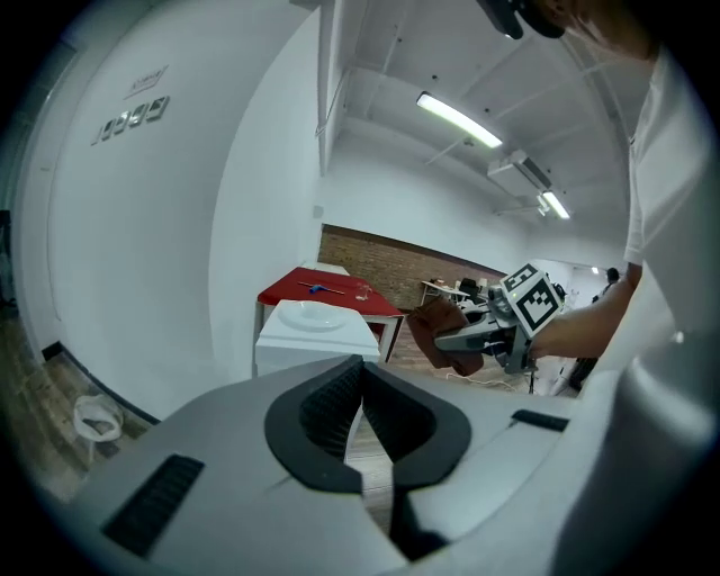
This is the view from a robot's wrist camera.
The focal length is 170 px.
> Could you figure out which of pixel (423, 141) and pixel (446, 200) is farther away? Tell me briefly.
Pixel (446, 200) is deeper.
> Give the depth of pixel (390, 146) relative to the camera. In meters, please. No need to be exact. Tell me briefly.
Somewhere near 2.6 metres.
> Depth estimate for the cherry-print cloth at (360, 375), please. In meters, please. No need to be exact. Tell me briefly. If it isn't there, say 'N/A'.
N/A
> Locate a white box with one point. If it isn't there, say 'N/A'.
(303, 336)
